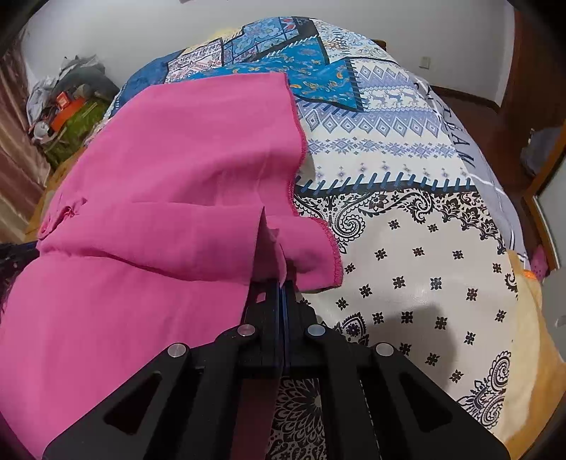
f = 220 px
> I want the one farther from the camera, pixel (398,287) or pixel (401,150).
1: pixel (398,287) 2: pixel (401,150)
2
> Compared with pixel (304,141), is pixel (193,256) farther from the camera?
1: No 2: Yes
1
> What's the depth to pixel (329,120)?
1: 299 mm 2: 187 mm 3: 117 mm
2
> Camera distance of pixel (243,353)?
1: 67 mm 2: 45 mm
1
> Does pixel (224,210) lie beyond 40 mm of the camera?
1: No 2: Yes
2
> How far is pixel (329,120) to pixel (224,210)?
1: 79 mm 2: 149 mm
2
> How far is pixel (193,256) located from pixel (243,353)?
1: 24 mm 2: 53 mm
2
